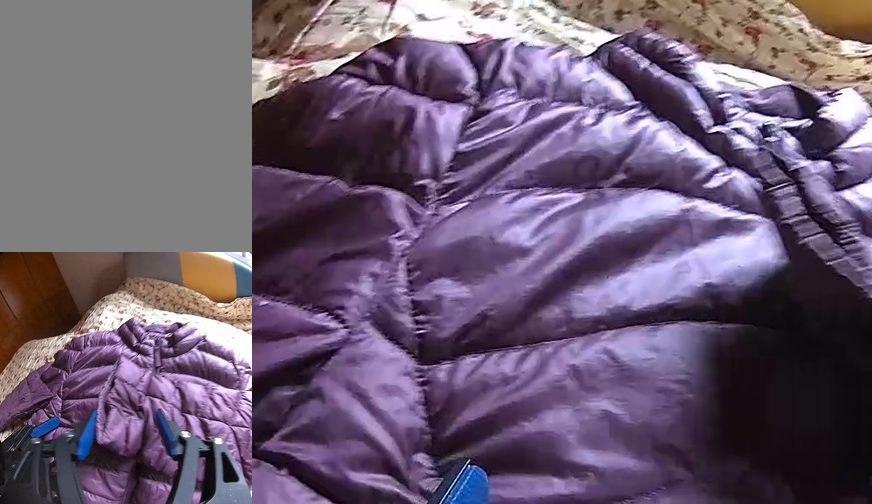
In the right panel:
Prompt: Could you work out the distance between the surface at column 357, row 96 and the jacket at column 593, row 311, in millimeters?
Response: 121 mm

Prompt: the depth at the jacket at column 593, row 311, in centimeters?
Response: 16.2 cm

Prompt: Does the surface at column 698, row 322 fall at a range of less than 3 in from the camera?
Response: no

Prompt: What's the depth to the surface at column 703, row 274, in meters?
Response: 0.189 m

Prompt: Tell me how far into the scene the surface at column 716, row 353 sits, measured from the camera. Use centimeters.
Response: 16.4 cm

